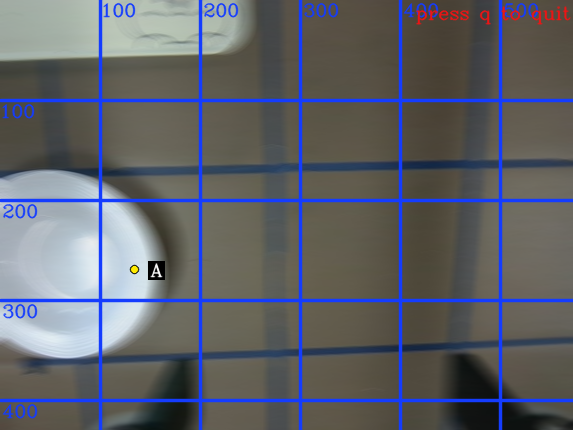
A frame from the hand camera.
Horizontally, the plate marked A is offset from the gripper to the left.
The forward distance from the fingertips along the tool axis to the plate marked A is 0.317 m.
